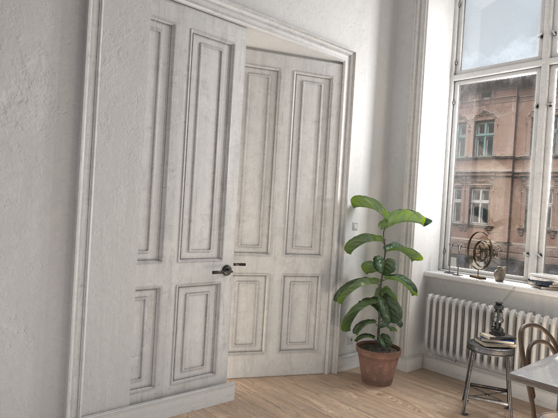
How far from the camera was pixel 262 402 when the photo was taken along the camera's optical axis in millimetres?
3649

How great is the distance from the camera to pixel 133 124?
3.07 m

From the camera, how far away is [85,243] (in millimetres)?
2901

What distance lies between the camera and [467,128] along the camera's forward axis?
186 inches

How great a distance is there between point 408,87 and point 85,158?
312cm

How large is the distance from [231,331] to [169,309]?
3.07 ft

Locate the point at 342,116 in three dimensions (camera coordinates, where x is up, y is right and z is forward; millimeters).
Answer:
(871, 570, 4338)

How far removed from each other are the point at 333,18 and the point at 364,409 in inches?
127

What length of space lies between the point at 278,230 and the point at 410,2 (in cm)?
259

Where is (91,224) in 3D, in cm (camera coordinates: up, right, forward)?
(-7, -113, 291)

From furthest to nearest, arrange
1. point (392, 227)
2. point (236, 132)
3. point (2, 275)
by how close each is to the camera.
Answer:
point (392, 227), point (236, 132), point (2, 275)

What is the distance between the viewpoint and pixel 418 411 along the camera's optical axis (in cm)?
365

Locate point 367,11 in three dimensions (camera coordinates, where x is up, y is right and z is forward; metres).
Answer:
(1.88, 0.82, 4.51)

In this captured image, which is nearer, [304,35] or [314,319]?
[304,35]

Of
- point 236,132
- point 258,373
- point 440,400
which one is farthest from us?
point 258,373

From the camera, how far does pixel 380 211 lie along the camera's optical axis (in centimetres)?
429

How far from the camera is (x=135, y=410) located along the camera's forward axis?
3.14 metres

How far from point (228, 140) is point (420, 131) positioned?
6.49 feet

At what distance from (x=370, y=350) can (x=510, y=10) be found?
3.36 metres

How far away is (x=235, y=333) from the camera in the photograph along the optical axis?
13.5 feet

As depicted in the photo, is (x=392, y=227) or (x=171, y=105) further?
(x=392, y=227)

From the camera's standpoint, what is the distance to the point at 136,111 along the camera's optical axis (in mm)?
3078

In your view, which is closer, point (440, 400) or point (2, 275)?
point (2, 275)
